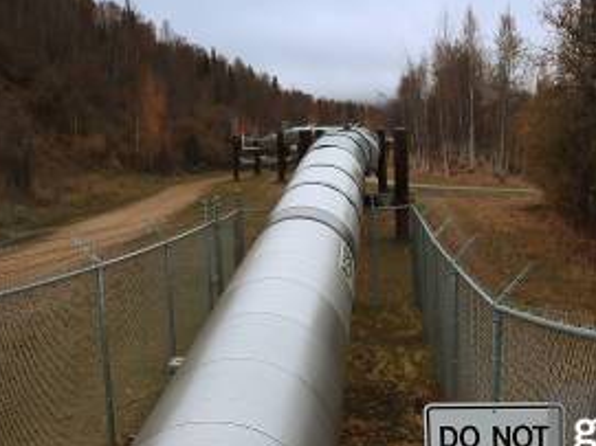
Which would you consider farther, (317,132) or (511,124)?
(511,124)

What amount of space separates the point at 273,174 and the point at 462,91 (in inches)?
1220

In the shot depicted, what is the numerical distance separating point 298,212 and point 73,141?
50904 millimetres

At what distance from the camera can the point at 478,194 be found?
140 ft

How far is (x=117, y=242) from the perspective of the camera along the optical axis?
2484 cm

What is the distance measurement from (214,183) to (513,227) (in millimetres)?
19569

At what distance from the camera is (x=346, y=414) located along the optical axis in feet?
33.7

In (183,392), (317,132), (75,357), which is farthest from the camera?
(317,132)

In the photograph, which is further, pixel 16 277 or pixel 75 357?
pixel 16 277

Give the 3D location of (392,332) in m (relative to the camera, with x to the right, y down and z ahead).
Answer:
(1.51, 1.76, 14.17)

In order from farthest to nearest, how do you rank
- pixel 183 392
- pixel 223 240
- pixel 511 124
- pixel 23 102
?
pixel 511 124 > pixel 23 102 > pixel 223 240 > pixel 183 392

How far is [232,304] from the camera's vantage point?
25.2ft

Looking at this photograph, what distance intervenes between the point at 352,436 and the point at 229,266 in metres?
6.47

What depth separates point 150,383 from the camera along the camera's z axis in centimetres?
1073

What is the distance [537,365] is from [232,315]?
2.68 metres

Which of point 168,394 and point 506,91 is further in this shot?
point 506,91

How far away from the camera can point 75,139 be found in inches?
2397

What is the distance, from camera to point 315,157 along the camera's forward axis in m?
17.7

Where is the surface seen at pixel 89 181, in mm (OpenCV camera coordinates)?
(-10631, -2058, 48517)

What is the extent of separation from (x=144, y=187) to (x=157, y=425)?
44.4 meters

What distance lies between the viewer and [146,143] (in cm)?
6670

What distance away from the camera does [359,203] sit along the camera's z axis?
53.7ft

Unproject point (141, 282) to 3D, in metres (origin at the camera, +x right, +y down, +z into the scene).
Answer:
(-2.66, 1.05, 15.91)
